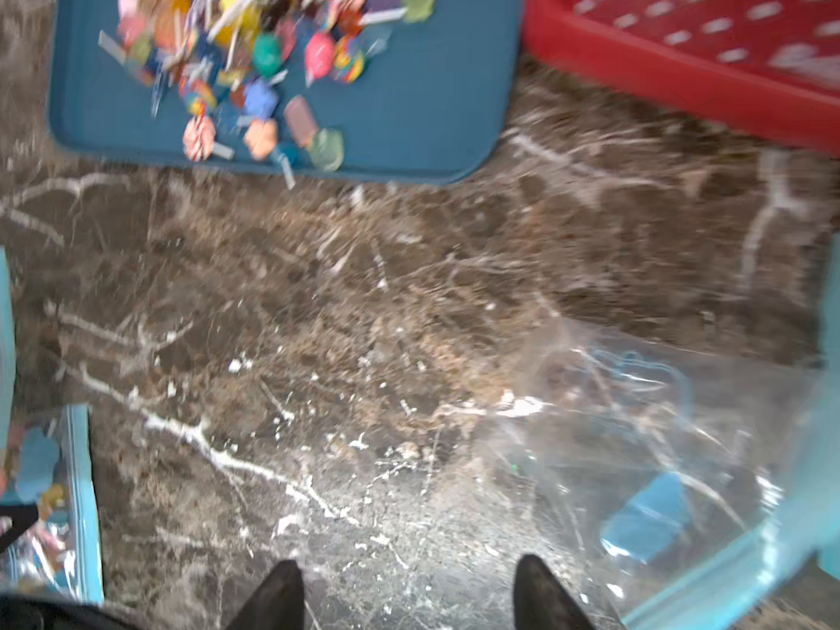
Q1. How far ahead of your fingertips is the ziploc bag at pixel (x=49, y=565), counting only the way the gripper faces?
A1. 165 mm

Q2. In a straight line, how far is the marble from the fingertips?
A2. 230 mm

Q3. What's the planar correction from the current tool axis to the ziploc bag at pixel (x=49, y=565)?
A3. left by 309 mm, down by 219 mm

